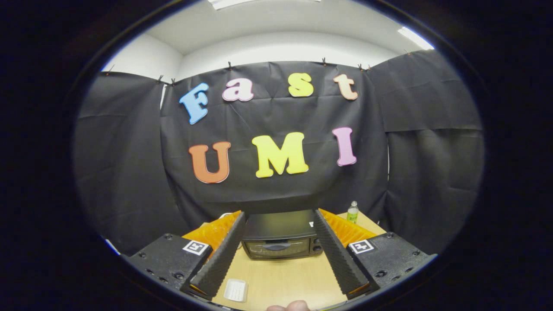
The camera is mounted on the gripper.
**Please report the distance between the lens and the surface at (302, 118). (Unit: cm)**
approx. 93.9 cm

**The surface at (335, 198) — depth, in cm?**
approx. 95.4 cm

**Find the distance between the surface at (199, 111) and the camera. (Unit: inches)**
approx. 33.9 in

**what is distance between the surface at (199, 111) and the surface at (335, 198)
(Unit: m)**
approx. 1.267 m

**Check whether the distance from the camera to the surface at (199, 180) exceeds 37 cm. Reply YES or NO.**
YES

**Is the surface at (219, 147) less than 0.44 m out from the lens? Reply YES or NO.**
NO

